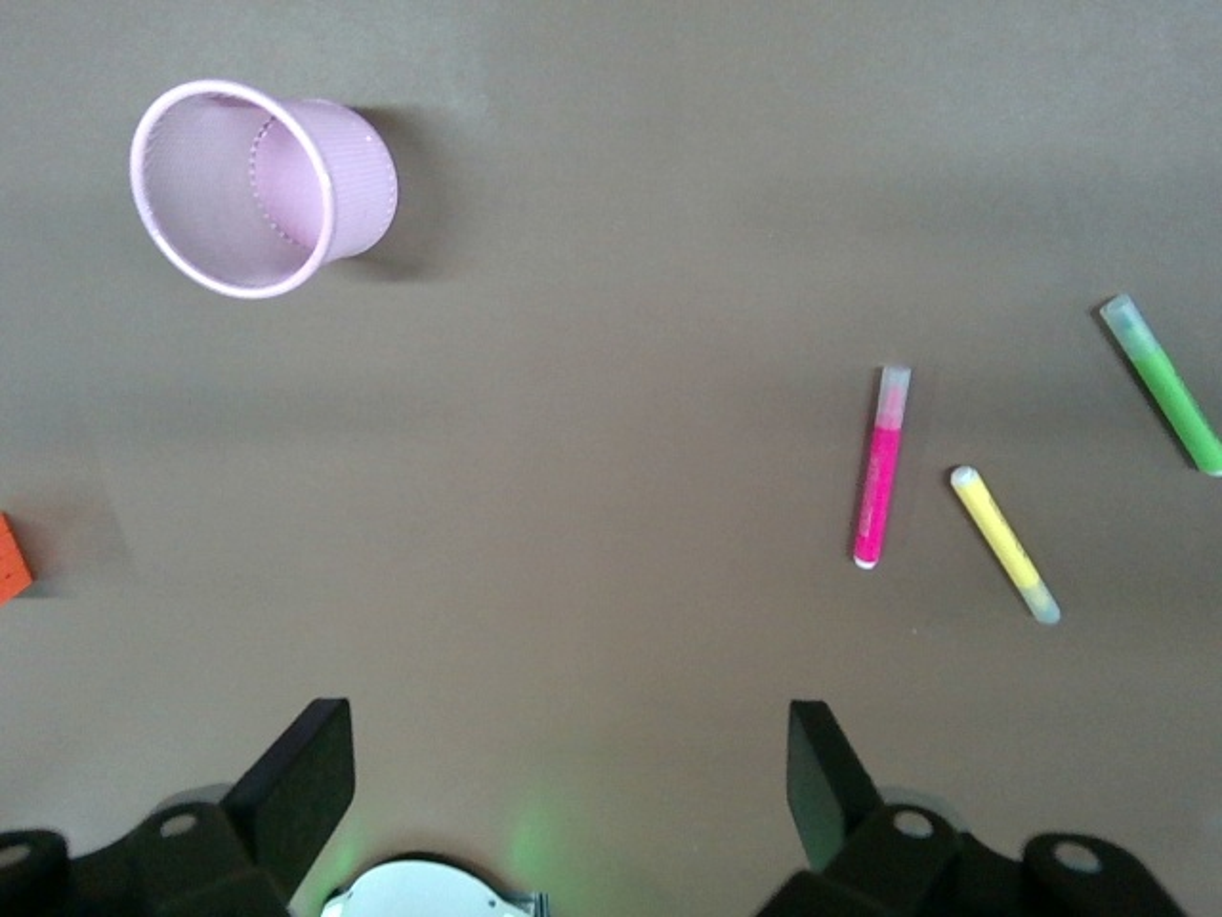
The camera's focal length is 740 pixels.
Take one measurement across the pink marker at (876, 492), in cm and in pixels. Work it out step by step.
Actual span: about 13.2 cm
Edges: (864, 568), (898, 365)
Apparent span = sqrt((898 - 864)^2 + (568 - 365)^2) = 206 px
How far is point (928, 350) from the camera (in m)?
0.427
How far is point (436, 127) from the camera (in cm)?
39.3
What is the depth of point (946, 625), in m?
0.504
